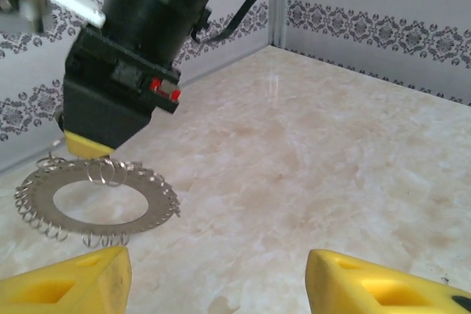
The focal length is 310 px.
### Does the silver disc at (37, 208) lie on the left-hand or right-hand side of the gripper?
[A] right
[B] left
[B] left

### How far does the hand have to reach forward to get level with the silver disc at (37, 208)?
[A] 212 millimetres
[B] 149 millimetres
[B] 149 millimetres

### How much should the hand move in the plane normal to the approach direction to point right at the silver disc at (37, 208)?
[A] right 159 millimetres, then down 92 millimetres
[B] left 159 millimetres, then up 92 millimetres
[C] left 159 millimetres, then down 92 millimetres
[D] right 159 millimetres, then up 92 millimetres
[C] left 159 millimetres, then down 92 millimetres

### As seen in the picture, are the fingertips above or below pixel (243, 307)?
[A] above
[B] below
[A] above

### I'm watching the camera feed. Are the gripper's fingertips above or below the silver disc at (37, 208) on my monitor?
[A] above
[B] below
[B] below

